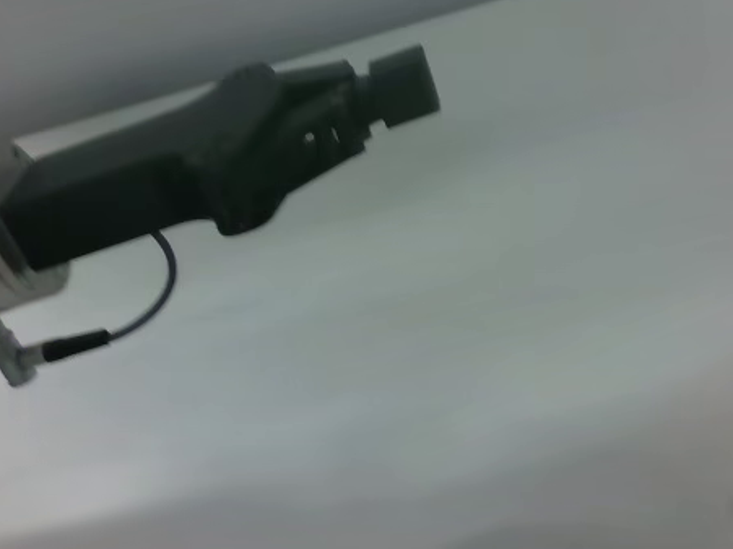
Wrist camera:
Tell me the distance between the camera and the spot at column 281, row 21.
24.5 inches
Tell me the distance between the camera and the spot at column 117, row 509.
16.2 inches
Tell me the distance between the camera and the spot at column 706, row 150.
18.9 inches
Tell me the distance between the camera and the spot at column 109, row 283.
19.8 inches
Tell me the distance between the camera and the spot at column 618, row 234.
18.0 inches
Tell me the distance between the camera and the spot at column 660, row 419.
15.3 inches
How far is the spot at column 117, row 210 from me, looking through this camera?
11.6 inches
